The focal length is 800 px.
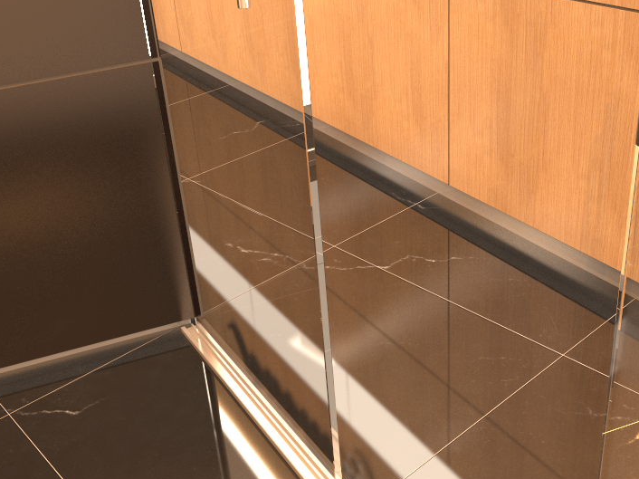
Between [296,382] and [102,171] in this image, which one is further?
[102,171]

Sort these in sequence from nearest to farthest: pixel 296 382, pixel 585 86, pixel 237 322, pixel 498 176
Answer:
pixel 296 382
pixel 237 322
pixel 585 86
pixel 498 176

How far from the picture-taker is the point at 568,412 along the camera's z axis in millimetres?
2235

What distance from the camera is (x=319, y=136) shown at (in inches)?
163

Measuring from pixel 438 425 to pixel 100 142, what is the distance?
4.07 ft

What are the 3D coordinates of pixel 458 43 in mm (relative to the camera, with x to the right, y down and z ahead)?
(508, -720, 2951)

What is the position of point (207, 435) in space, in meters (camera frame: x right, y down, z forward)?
(-0.31, 0.55, 2.24)

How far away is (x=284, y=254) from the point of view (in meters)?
1.82

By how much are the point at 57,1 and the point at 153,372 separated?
1145 millimetres

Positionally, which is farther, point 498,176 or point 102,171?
point 498,176

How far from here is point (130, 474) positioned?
2.13 m

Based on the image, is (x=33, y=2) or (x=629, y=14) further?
(x=629, y=14)

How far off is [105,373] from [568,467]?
1384 millimetres

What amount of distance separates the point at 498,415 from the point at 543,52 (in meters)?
1.17

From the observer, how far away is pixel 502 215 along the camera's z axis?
314 cm

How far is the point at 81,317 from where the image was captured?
2.51m

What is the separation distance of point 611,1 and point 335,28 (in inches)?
61.1

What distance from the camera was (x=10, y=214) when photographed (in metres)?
2.28

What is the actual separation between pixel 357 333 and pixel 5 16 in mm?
1413

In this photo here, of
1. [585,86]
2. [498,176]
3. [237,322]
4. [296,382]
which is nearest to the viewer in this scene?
[296,382]

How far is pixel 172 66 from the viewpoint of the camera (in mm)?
2086

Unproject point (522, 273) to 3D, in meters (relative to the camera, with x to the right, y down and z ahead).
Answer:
(0.71, 0.12, 2.86)

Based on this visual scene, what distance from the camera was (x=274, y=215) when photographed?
71.0 inches
